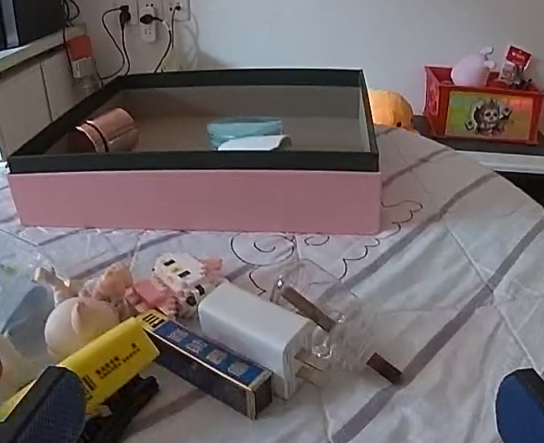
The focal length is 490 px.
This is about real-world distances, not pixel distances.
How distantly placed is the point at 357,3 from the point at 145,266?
1290mm

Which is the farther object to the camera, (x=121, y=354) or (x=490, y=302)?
(x=490, y=302)

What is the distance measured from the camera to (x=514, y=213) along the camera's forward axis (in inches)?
13.53

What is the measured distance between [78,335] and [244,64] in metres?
1.39

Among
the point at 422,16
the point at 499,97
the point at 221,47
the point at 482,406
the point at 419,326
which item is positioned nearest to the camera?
the point at 482,406

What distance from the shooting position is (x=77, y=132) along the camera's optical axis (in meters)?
0.41

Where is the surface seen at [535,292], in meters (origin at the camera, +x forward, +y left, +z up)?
(0.263, -0.158, -0.042)

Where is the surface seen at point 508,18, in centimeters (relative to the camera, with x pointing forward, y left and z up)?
(130.8, -72.6, 63.3)

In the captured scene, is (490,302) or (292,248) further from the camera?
(292,248)

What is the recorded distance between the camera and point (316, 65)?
4.795 ft

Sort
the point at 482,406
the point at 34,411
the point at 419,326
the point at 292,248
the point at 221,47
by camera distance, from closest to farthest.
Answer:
the point at 34,411 < the point at 482,406 < the point at 419,326 < the point at 292,248 < the point at 221,47

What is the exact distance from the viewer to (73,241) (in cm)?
33.7

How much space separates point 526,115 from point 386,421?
1.30 m

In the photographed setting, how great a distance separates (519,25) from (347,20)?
1.802 feet

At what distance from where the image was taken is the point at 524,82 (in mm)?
1286

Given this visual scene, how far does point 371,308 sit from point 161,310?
0.368 feet

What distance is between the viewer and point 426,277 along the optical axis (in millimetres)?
283

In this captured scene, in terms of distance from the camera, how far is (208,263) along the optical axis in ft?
0.92

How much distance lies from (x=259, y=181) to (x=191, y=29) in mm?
1284

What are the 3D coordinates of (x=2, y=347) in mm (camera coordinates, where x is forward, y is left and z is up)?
(202, 127, -58)

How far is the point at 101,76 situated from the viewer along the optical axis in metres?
1.52

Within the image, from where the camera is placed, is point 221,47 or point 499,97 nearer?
point 499,97

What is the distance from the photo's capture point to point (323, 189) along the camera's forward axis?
1.052ft
